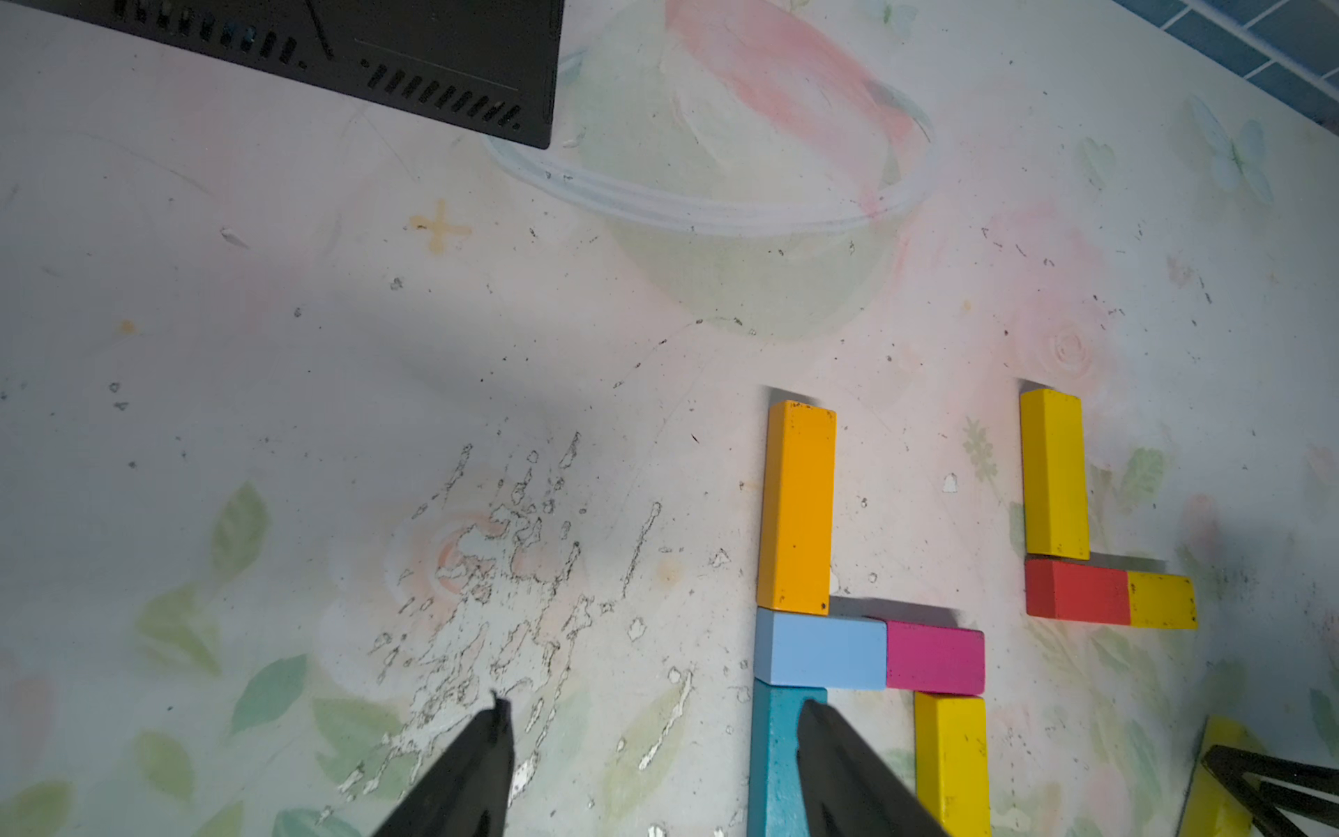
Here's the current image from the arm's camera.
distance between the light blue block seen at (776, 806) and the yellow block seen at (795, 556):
9.5 cm
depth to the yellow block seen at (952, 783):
21.8 cm
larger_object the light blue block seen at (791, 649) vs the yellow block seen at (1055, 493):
the yellow block
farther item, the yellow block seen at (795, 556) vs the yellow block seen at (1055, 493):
the yellow block seen at (1055, 493)
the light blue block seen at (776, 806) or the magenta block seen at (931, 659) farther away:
the magenta block
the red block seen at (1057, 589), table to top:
1.7 cm
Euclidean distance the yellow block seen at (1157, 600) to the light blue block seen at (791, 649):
24.7 cm
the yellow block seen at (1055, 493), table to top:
1.6 cm
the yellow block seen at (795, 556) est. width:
3.3 cm
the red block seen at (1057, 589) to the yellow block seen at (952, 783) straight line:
11.2 cm
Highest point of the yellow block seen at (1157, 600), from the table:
1.6 cm
